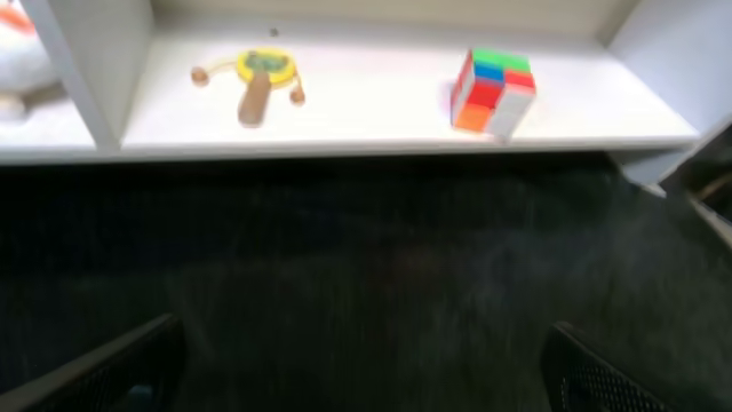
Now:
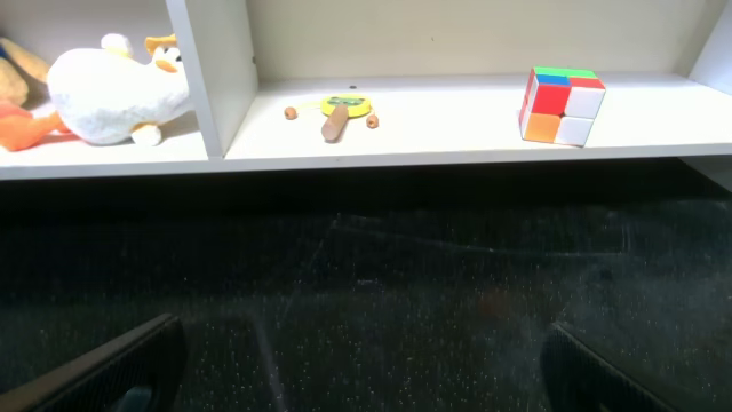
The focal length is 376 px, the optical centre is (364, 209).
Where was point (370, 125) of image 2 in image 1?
[294, 101]
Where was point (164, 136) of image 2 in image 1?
[28, 106]
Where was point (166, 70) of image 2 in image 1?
[13, 23]
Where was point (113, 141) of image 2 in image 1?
out of view
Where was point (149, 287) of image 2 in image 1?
[43, 286]
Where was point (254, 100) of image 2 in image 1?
[150, 48]
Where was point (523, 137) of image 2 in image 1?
[452, 123]
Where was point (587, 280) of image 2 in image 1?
[492, 260]
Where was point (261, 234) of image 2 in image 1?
[173, 211]
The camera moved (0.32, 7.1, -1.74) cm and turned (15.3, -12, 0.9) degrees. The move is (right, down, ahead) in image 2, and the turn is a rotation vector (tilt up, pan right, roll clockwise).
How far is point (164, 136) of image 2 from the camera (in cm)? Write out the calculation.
In image 1: (28, 106)
Lens distortion: small
Corrected for the turn = (28, 106) rotated by (-15.3, 12, -0.9) degrees = (156, 220)
Shift in y = 220 - 136 = 84 px
Pixels from centre = 220 - 209 = 11 px
Depth = (focal length × move down - pixels from centre × move ahead) / shift = (376 × 7.1 - 11 × (-1.74)) / 84 = (2669.6 - (-19.14)) / 84 = 2688.74 / 84 = 32.0 cm
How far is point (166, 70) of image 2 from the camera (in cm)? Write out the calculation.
In image 1: (13, 23)
Lens distortion: small
Corrected for the turn = (13, 23) rotated by (-15.3, 12, -0.9) degrees = (156, 156)
Shift in y = 156 - 70 = 86 px
Pixels from centre = 156 - 209 = -53 px
Depth = (focal length × move down - pixels from centre × move ahead) / shift = (376 × 7.1 - (-53) × (-1.74)) / 86 = (2669.6 - 92.22) / 86 = 2577.38 / 86 = 30.0 cm
